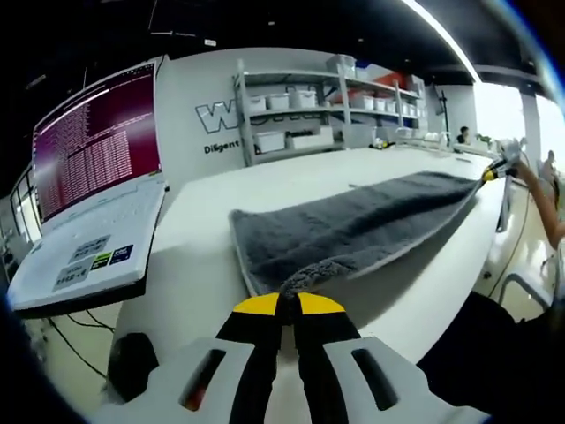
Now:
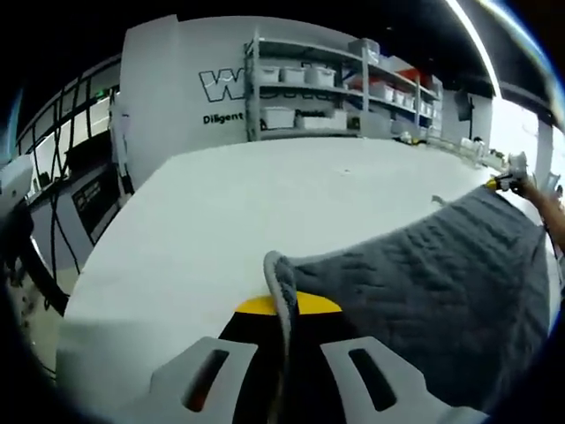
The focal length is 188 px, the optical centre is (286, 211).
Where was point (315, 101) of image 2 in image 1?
[302, 120]
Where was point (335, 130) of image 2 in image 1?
[323, 145]
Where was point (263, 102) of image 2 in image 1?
[255, 129]
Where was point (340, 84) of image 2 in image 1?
[323, 102]
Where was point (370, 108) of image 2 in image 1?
[354, 119]
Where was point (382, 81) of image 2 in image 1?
[363, 91]
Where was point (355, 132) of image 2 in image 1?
[341, 144]
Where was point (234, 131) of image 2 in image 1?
[232, 158]
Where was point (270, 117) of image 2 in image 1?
[263, 141]
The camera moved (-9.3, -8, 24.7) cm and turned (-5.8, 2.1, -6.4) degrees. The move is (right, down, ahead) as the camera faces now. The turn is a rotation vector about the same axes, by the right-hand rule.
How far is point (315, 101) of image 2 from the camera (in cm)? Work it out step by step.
Same point in image 1: (302, 120)
Lens distortion: too large to triangulate
Estimated depth ≈ 247.9 cm
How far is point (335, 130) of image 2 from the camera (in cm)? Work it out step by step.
Same point in image 1: (323, 145)
Lens distortion: too large to triangulate
Estimated depth ≈ 224.4 cm
